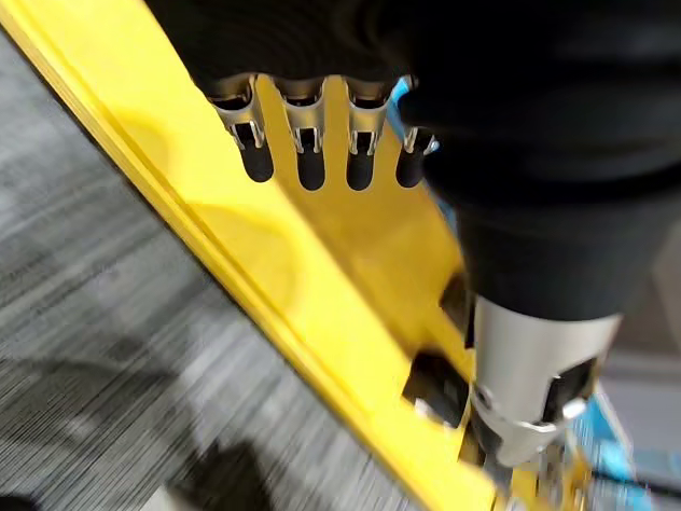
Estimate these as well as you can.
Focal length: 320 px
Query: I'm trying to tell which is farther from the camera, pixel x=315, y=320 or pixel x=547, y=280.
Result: pixel x=315, y=320
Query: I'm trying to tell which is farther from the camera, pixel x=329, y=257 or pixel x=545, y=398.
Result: pixel x=329, y=257
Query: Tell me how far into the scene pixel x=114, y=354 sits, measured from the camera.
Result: 18.8 in
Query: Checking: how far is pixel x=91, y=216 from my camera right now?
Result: 19.8 in
